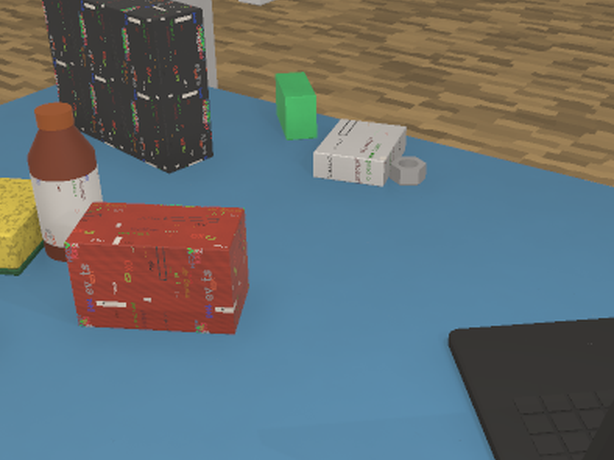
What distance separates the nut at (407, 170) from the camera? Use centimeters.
87.0 cm
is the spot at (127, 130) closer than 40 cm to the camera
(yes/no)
No
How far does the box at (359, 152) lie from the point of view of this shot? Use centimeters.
88.2 cm
